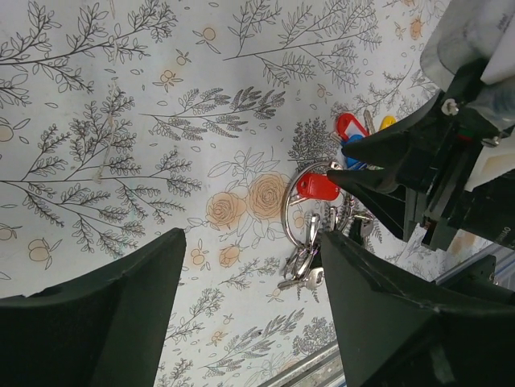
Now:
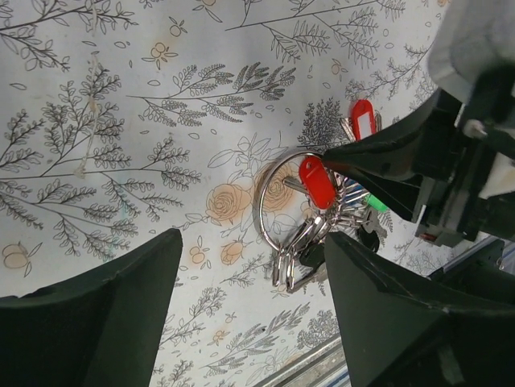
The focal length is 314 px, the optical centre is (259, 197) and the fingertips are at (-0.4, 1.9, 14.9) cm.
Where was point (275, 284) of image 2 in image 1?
[270, 288]
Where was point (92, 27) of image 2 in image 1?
[113, 58]
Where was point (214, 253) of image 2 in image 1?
[213, 256]
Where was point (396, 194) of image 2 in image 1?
[385, 206]
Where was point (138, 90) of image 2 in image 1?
[149, 109]
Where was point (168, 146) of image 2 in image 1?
[173, 157]
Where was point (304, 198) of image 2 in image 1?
[296, 208]
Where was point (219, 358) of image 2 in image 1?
[217, 359]
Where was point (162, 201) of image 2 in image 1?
[167, 206]
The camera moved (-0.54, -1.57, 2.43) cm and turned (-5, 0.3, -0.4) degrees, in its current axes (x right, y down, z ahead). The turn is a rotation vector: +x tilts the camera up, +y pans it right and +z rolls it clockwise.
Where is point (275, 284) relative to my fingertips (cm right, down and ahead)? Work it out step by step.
Match in image 1: (270, 288)
Lens distortion: small
With the camera's turn undone = (270, 288) rotated by (5, -0.3, 0.4) degrees = (268, 259)
Parallax in y = 259 − 284 = -25 px
Pixels from centre = 259 − 197 = 62 px
Depth = (focal length × move down − pixels from centre × move ahead) / parallax = (314 × (-1.57) − 62 × 2.43) / (-25) = (-492.98 − 150.66) / (-25) = -643.64 / (-25) = 25.7 cm
Right of the camera = (x − centre x) × depth / focal length = (275 − 259) × 25.7 / 314 = 1.3 cm
Down from the camera = (y − centre y) × depth / focal length = (284 − 197) × 25.7 / 314 = 7.1 cm
From the fingertips = (right, down, depth) − fingertips = (1.3, 7.1, 25.7) − (-0.4, 1.9, 14.9) = (1.7, 5.2, 10.8) cm
Between the fingers? no
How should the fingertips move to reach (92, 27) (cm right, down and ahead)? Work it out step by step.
Match in image 1: (113, 58)
Lens distortion: small
With the camera's turn undone = (113, 58) rotated by (5, -0.3, 0.4) degrees = (106, 22)
Parallax in x = 106 − 92 = 14 px
Pixels from centre = 106 − 259 = -153 px
Depth = (focal length × move right − pixels from centre × move ahead) / parallax = (314 × (-0.54) − (-153) × 2.43) / 14 = (-169.56 − (-371.79)) / 14 = 202.23 / 14 = 14.4 cm
Right of the camera ≈ -7.8 cm
Down from the camera ≈ -7.9 cm
From the fingertips = (right, down, depth) − fingertips = (-7.8, -7.9, 14.4) − (-0.4, 1.9, 14.9) = (-7.4, -9.8, -0.5) cm
Between the fingers? no
